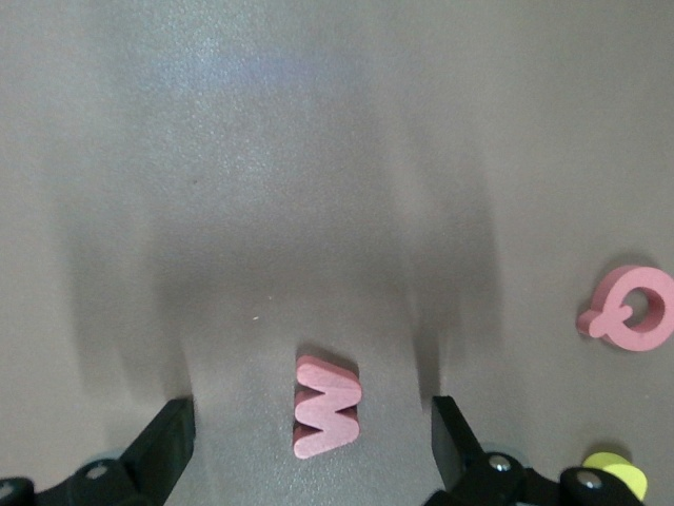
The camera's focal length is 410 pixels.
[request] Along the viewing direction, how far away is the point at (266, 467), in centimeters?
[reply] Somewhere near 15.3 cm.
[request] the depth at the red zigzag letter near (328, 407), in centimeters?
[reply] Maybe 14.5 cm.
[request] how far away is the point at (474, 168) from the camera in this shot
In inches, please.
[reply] Roughly 5.8 in.
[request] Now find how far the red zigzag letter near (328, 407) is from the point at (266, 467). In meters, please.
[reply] They're about 0.036 m apart.
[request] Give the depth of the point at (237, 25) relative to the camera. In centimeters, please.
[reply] I'd estimate 13.5 cm.
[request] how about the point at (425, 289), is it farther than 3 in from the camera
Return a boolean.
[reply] true
